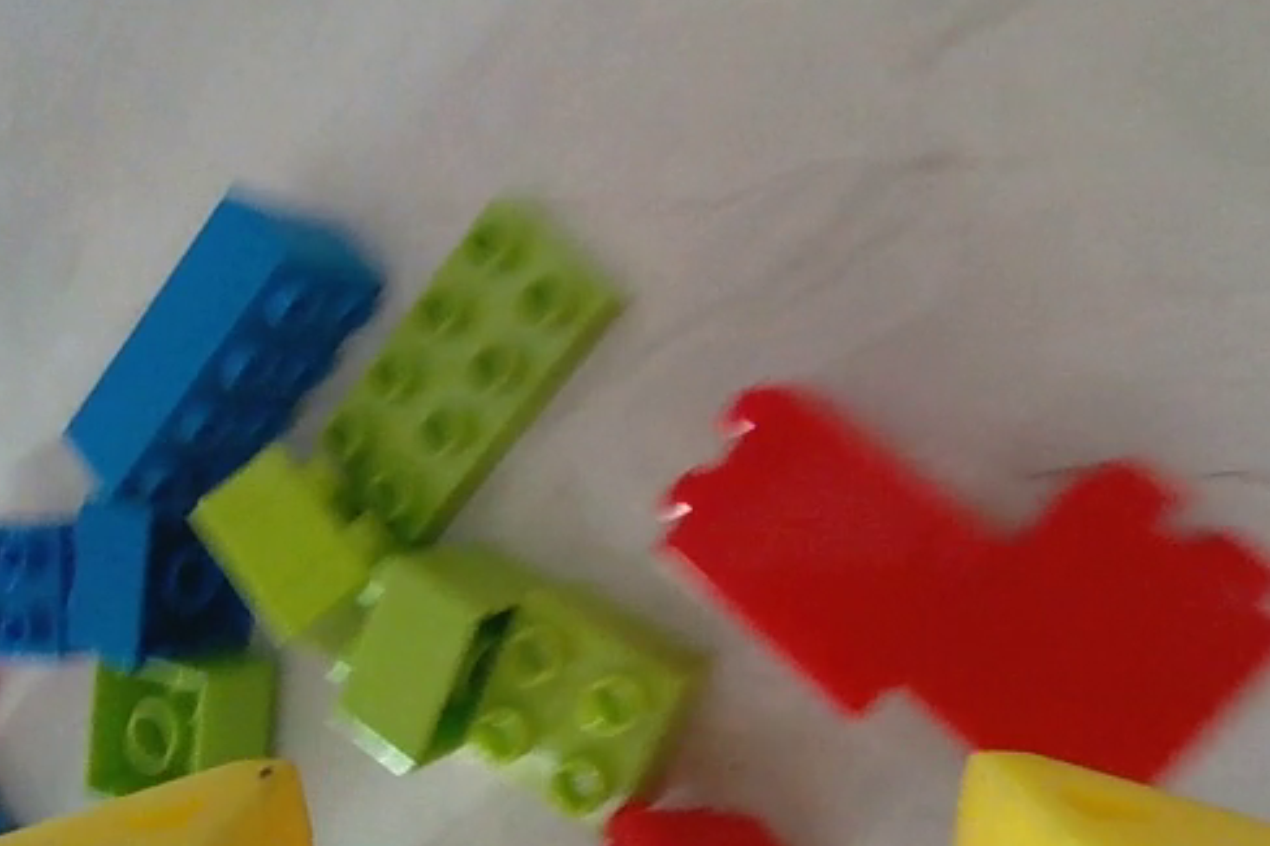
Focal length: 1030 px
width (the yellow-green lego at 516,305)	3.2cm
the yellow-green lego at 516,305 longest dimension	6.5cm
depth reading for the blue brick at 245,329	19.2cm
